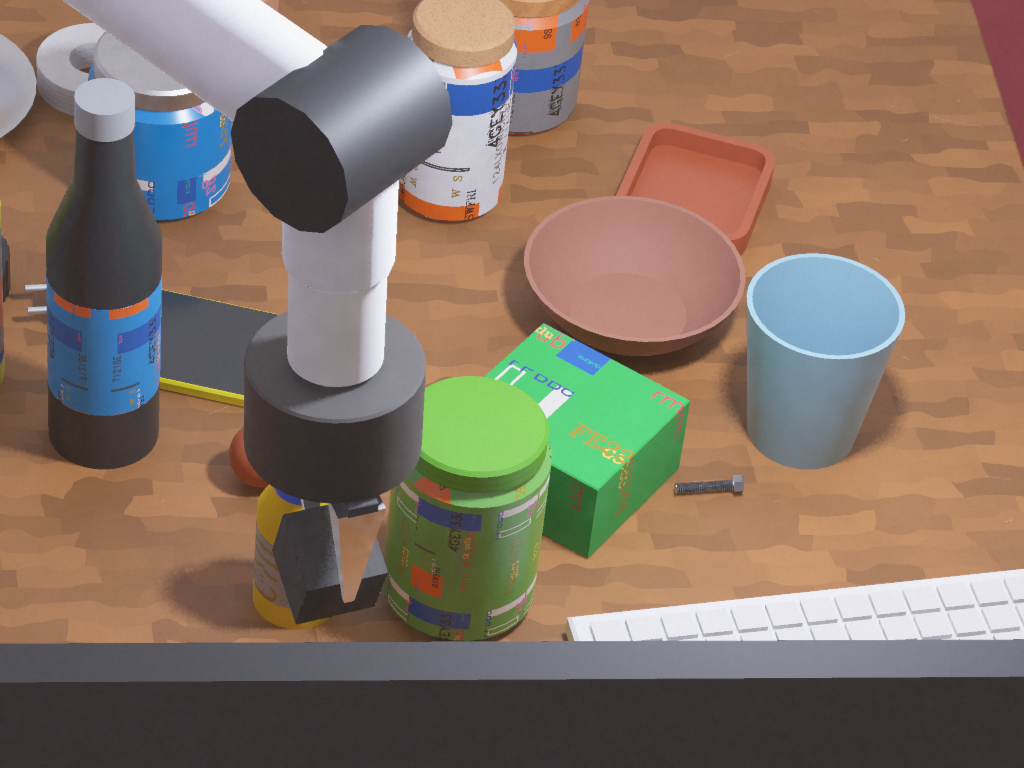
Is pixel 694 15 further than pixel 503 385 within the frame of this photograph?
Yes

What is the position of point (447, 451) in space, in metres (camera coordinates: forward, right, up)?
(1.628, -0.032, -0.033)

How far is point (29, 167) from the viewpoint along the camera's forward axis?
1954 millimetres

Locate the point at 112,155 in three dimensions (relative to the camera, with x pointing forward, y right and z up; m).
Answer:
(1.646, -0.200, 0.115)

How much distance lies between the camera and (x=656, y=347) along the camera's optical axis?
183.8cm

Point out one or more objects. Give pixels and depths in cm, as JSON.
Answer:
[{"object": "jar", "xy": [470, 512], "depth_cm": 163.1}, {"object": "tray", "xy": [703, 176], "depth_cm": 199.9}]

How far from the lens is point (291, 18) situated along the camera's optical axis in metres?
2.085

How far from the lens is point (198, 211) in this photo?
1.927 metres

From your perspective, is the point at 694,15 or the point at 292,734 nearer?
the point at 292,734

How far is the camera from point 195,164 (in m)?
1.901

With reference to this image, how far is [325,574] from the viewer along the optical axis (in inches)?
59.87

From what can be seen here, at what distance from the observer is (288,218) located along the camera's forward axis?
1.373 meters

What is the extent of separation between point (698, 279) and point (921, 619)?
285 mm

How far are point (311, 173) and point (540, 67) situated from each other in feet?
2.117

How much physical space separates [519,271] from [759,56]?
0.899ft

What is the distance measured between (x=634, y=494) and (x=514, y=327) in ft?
0.532

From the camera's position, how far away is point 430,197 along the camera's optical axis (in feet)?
6.343

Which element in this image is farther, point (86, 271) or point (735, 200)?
point (735, 200)
